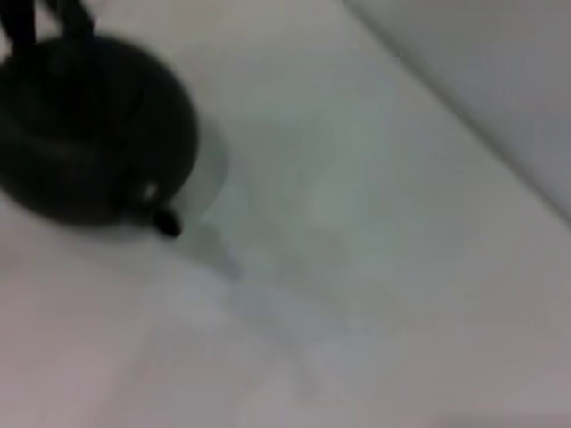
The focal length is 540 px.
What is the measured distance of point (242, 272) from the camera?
1.220 feet

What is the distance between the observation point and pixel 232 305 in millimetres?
360

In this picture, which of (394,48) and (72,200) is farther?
(394,48)

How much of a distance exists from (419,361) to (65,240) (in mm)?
251

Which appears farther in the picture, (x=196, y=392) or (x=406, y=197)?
(x=406, y=197)

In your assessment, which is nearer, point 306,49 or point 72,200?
point 72,200

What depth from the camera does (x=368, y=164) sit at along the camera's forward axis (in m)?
0.424

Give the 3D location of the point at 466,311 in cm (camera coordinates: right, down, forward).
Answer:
(12.1, 6.7, 37.6)

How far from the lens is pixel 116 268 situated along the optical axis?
1.198 ft

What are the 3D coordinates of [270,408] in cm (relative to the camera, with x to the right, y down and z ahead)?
(-1.3, 11.8, 33.0)

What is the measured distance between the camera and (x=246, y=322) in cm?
35.5

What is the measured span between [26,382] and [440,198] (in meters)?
0.309

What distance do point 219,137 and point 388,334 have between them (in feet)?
0.635

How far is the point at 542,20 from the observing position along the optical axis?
0.368 m

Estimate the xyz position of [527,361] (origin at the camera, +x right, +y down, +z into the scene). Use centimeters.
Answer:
(15.8, 9.8, 36.6)

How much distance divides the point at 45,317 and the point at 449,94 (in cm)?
35.2

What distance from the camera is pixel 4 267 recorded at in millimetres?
360

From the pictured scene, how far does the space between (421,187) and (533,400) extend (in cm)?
16.6

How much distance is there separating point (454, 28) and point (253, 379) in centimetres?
30.2

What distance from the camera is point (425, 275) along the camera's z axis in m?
0.386

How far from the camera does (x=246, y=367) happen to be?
0.341 meters
